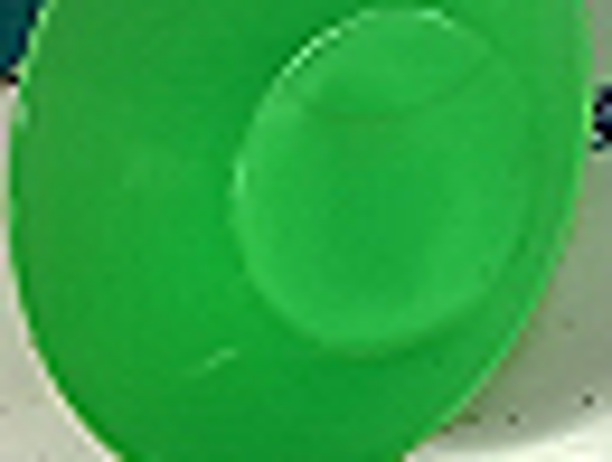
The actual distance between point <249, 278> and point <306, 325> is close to 3.3 cm.
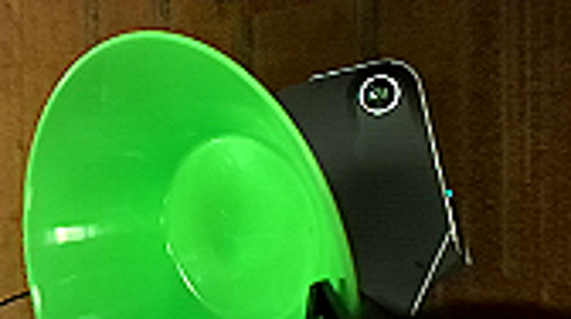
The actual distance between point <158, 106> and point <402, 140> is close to 33.9 cm.
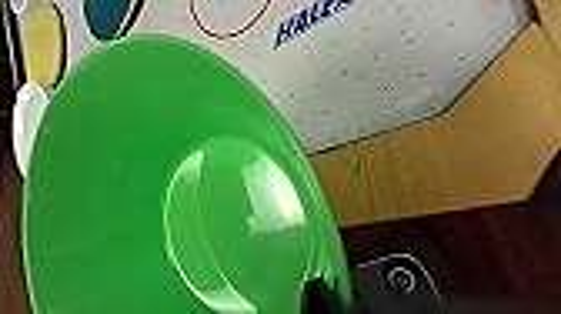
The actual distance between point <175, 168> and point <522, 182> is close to 20.5 cm.
